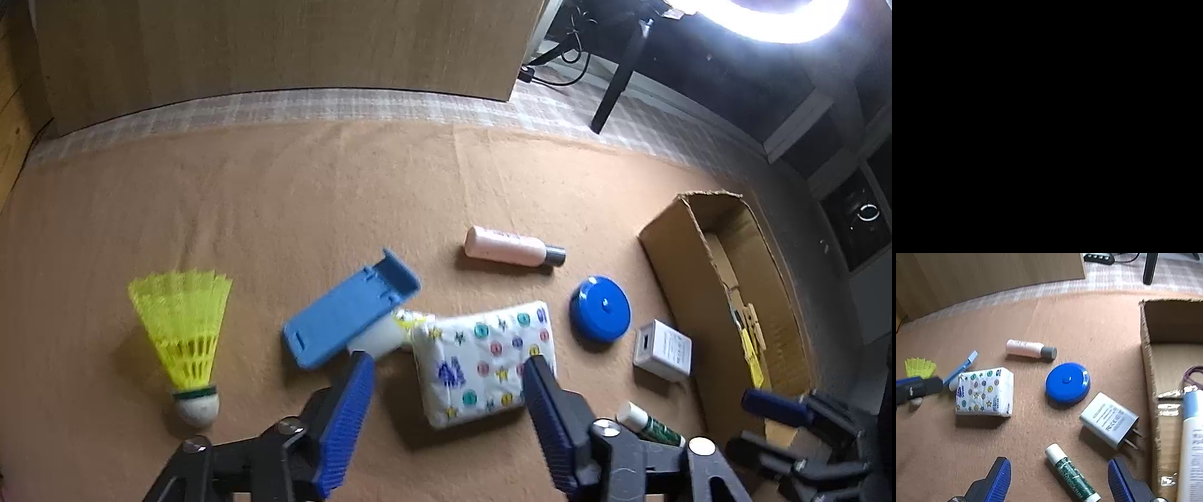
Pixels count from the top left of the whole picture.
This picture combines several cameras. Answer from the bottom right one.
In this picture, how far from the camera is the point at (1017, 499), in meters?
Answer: Looks like 0.187 meters.
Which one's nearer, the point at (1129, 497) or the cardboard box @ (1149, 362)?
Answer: Should be the point at (1129, 497).
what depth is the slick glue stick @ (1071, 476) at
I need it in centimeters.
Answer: Maybe 17.2 centimeters.
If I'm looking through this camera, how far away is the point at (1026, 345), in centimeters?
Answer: Roughly 27.5 centimeters.
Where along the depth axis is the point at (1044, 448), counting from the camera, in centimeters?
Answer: The point at (1044, 448) sits about 21.0 centimeters away.
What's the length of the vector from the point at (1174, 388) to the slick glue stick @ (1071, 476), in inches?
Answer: It's about 5.5 inches.
